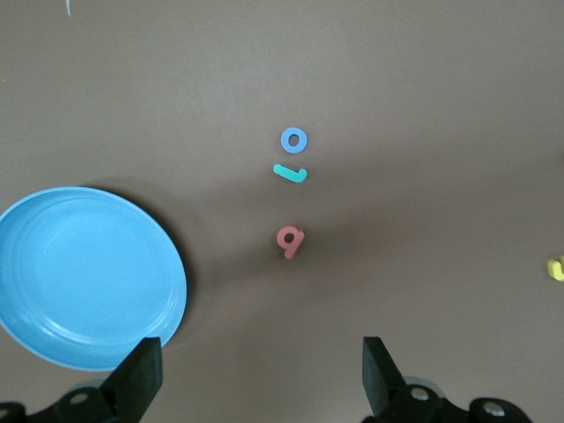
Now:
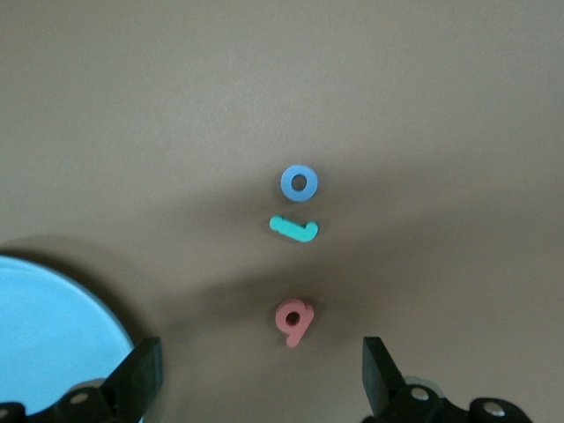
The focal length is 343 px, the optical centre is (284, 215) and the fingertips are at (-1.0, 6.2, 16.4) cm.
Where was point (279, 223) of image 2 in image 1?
[280, 169]
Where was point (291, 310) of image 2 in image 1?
[288, 231]
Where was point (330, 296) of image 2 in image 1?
[316, 224]
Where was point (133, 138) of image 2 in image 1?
[177, 108]
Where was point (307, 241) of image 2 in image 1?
[299, 181]
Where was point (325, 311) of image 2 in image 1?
[312, 234]
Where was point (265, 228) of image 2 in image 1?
[270, 172]
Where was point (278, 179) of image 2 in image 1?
[279, 137]
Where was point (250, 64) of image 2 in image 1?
[260, 55]
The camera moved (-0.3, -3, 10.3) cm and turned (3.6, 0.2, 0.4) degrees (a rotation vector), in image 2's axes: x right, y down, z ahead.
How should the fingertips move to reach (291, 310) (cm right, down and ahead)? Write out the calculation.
Match in image 1: (288, 231)
Lens distortion: small
Corrected for the turn = (288, 231) rotated by (-3.6, -0.2, -0.4) degrees = (287, 253)
Disparity in y = 253 - 310 = -57 px
Pixels from centre = 253 - 215 = 38 px
Depth = (focal length * move down - pixels from centre * move ahead) / disparity = (343 * (-3) - 38 * 10.3) / (-57) = (-1029 - 391.4) / (-57) = -1420.4 / (-57) = 24.9 cm
Right of the camera = (x - centre x) * depth / focal length = (291 - 284) * 24.9 / 343 = 0.5 cm
Down from the camera = (y - centre y) * depth / focal length = (310 - 215) * 24.9 / 343 = 6.9 cm
From the fingertips = (right, down, depth) - fingertips = (0.5, 6.9, 24.9) - (-1.0, 6.2, 16.4) = (1.5, 0.7, 8.5) cm
Would closing now pinch that exact spot? no
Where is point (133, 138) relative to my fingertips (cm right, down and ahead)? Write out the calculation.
Match in image 1: (177, 108)
Lens distortion: small
Corrected for the turn = (177, 108) rotated by (-3.6, -0.2, -0.4) degrees = (177, 132)
Disparity in x = 177 - 133 = 44 px
Pixels from centre = 177 - 284 = -107 px
Depth = (focal length * move right - pixels from centre * move ahead) / disparity = (343 * (-0.3) - (-107) * 10.3) / 44 = (-102.9 - (-1102.1)) / 44 = 999.2 / 44 = 22.7 cm
Right of the camera = (x - centre x) * depth / focal length = (133 - 284) * 22.7 / 343 = -10.0 cm
Down from the camera = (y - centre y) * depth / focal length = (138 - 215) * 22.7 / 343 = -5.1 cm
From the fingertips = (right, down, depth) - fingertips = (-10.0, -5.1, 22.7) - (-1.0, 6.2, 16.4) = (-9.0, -11.3, 6.3) cm
Would closing now pinch that exact spot? no
